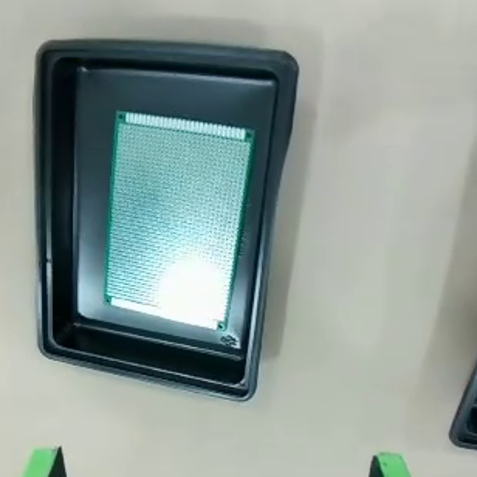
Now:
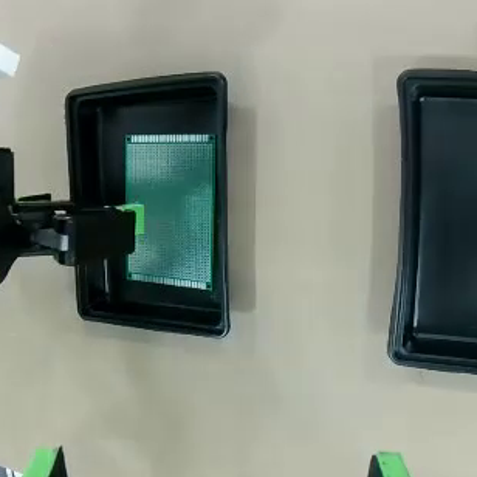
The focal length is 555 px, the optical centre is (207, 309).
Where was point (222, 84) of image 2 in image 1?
[291, 70]
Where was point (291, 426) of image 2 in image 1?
out of view
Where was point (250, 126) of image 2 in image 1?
[307, 126]
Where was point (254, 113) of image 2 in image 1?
[314, 111]
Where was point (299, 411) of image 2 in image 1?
[317, 471]
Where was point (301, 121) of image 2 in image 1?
[379, 133]
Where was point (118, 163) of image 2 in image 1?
[102, 147]
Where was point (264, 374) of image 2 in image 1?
[280, 430]
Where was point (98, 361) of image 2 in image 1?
[56, 396]
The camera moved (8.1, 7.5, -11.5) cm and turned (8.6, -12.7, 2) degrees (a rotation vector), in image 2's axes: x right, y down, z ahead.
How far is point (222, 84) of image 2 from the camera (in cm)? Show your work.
Match in image 1: (291, 70)
Lens distortion: too large to triangulate
Estimated depth ~ 35.5 cm
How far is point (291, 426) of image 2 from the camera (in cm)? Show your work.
Match in image 1: out of view, so can't triangulate
Estimated depth ~ 43.2 cm
